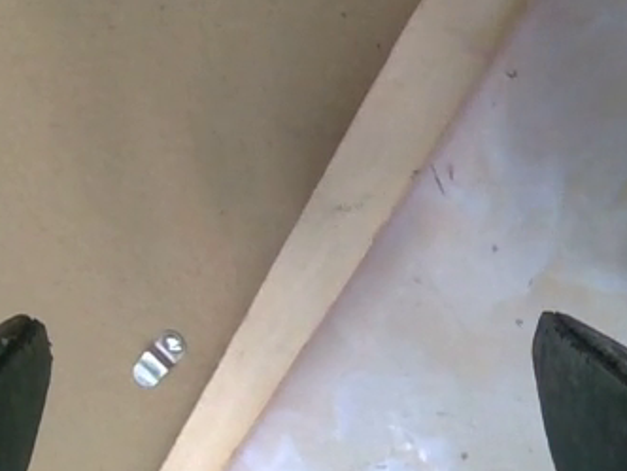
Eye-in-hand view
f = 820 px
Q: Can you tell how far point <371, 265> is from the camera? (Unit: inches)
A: About 7.2 in from the camera.
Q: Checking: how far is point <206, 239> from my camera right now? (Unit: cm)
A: 20.2 cm.
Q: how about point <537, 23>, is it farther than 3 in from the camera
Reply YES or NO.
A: YES
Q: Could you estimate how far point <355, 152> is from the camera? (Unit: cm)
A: Close to 17.2 cm.
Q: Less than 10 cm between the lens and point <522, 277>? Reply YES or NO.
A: NO
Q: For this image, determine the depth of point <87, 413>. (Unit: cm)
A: It's about 25.7 cm away.
